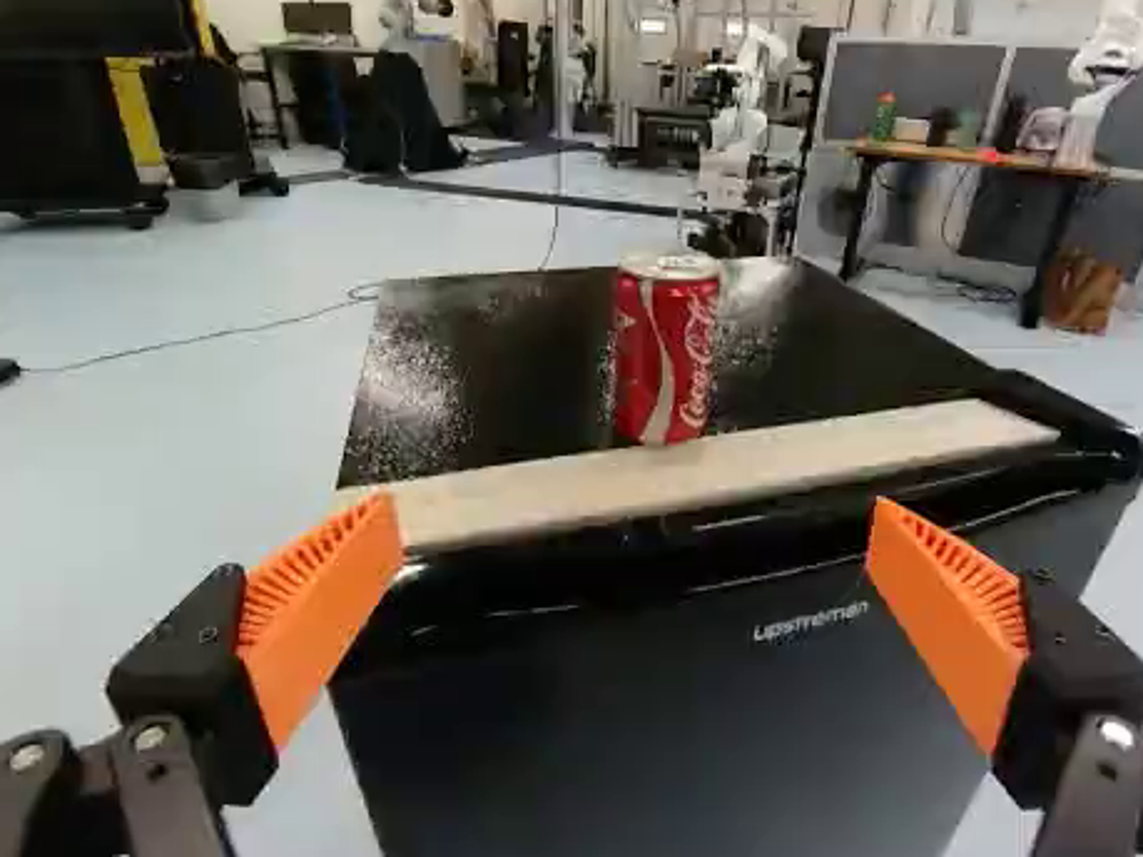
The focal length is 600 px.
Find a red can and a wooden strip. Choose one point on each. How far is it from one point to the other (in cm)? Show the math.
Red can: at (663, 295), depth ≈ 30.6 cm
Wooden strip: at (481, 506), depth ≈ 30.5 cm
Offset in the image plane ≈ 14.2 cm
Depth offset = 30.6 - 30.5 = 0.1 cm
Distance = √(offset in the image plane² + depth offset²) = √(14.2² + 0.1²) = 14.2 cm
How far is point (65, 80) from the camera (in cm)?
306.6
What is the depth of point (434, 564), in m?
0.275
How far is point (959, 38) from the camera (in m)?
2.956
